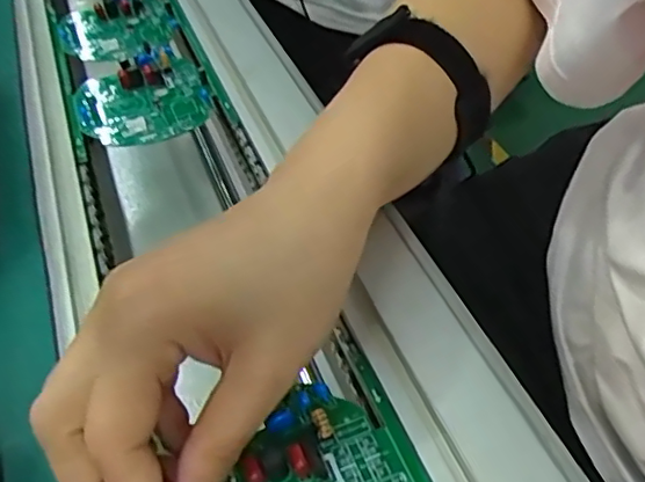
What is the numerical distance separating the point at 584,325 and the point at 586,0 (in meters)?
0.174

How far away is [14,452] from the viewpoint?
0.234 metres

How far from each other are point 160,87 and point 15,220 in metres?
0.146

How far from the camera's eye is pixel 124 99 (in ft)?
1.340

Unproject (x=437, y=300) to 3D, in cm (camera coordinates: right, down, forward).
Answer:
(5.1, 2.6, 28.7)

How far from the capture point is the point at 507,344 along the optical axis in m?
0.495

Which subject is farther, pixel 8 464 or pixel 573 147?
pixel 573 147

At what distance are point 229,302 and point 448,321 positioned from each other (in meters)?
0.112

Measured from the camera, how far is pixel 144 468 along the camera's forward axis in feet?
0.655

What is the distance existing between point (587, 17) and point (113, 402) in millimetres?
246

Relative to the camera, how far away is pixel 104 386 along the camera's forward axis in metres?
0.192

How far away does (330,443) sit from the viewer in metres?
0.245

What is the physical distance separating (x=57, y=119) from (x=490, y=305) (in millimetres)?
314

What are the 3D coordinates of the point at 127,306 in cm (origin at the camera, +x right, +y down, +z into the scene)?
(-5.8, 1.9, 19.4)

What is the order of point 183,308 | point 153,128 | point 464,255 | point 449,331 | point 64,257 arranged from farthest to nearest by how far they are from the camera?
1. point 464,255
2. point 153,128
3. point 64,257
4. point 449,331
5. point 183,308

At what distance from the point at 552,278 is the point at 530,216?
0.054 metres

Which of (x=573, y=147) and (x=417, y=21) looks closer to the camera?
(x=417, y=21)

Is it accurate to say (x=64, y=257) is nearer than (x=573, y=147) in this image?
Yes

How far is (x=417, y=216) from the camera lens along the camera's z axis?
1.104 feet

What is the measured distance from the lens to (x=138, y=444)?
19.7 centimetres

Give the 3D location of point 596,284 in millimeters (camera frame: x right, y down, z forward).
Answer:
(155, 25, 370)

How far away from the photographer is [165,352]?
196 mm

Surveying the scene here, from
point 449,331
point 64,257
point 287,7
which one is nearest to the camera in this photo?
point 449,331
